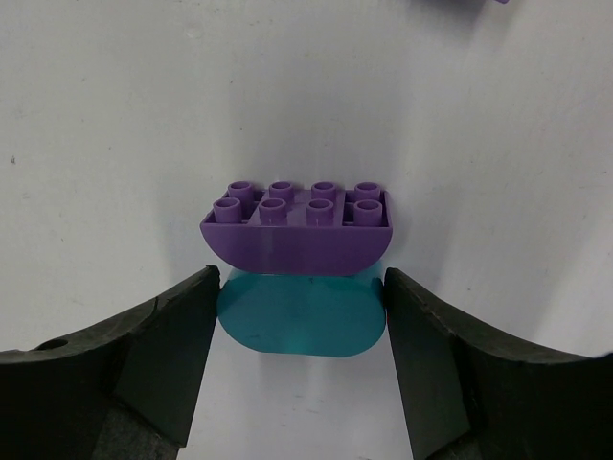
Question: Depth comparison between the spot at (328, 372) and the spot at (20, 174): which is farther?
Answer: the spot at (328, 372)

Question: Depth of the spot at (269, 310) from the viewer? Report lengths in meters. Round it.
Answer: ~0.14 metres

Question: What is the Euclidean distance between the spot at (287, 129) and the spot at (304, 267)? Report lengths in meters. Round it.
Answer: ~0.05 metres

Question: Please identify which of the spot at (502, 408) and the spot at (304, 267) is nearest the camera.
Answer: the spot at (502, 408)

